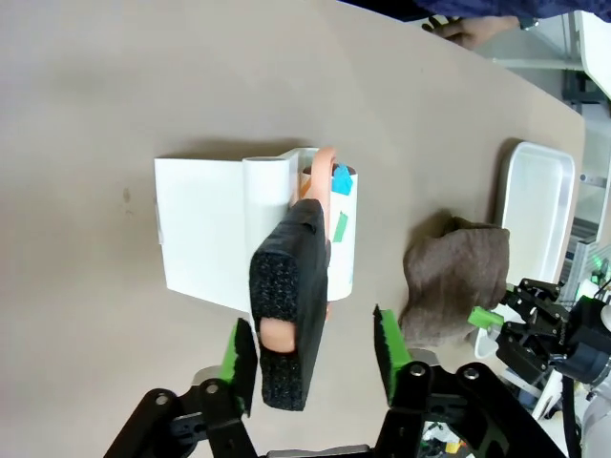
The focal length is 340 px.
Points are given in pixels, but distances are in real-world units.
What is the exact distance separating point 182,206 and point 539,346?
35.7 cm

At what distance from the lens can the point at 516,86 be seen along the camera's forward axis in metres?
0.418

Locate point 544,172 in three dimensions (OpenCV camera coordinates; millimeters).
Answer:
(433, -139, 532)

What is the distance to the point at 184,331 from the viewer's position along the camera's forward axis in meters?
0.281

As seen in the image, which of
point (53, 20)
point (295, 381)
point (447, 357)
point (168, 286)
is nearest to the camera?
point (295, 381)

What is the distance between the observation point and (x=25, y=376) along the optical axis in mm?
212

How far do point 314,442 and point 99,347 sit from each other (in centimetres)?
31.4

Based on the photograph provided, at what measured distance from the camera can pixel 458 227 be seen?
0.397m

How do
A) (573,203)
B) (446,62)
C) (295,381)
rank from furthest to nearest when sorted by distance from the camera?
(573,203), (446,62), (295,381)

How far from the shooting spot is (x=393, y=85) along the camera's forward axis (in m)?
0.312

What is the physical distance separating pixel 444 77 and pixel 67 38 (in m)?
0.371

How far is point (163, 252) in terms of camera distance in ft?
0.821

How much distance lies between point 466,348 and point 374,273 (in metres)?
0.311

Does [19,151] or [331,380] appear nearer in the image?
[19,151]

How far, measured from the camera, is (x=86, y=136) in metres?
0.198

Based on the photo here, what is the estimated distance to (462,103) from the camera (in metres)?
0.368

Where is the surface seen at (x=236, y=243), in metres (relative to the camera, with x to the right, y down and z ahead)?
(-0.048, -0.002, 0.215)

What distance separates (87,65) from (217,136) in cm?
11.6

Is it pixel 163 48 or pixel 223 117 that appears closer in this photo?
pixel 163 48

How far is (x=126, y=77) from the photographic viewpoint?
0.654 feet

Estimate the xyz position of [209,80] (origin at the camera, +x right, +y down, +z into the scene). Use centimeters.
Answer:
(-7.7, -12.4, 23.0)

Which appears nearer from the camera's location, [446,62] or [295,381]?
[295,381]

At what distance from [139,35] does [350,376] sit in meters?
0.419
